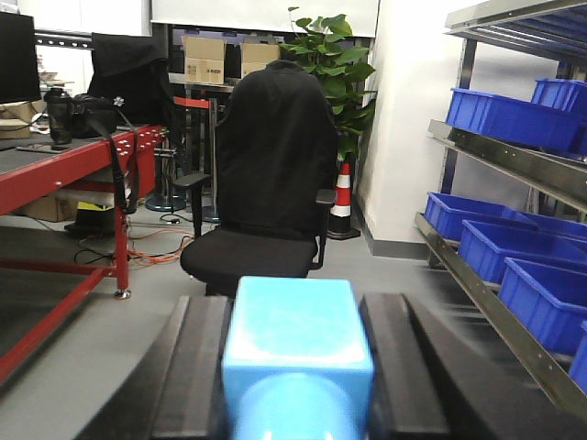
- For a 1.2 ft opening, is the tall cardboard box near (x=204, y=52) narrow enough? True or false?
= True.
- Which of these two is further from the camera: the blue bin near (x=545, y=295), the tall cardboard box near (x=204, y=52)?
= tall cardboard box
